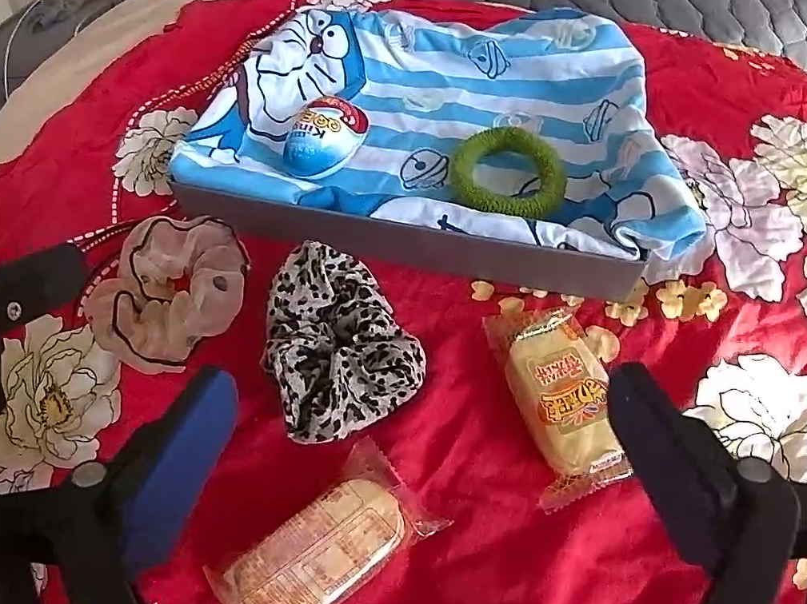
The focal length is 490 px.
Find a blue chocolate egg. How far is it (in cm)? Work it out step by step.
Location: (324, 139)
Endpoints: (298, 116), (344, 162)
Size in the image = √((344 - 298)² + (162 - 116)²) = 65 px
Real size ≈ 4.3 cm
Depth = focal length × real size / size in the image = 490 × 4.3 / 65 = 32.4 cm
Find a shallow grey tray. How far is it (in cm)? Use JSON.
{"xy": [430, 245], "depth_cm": 26.8}
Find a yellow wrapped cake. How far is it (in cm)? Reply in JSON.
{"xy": [562, 397], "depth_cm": 20.5}
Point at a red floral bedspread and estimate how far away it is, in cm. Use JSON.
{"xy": [510, 593], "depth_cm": 16.0}
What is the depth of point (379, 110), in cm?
38.3
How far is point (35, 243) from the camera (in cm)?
28.5
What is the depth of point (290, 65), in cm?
37.6
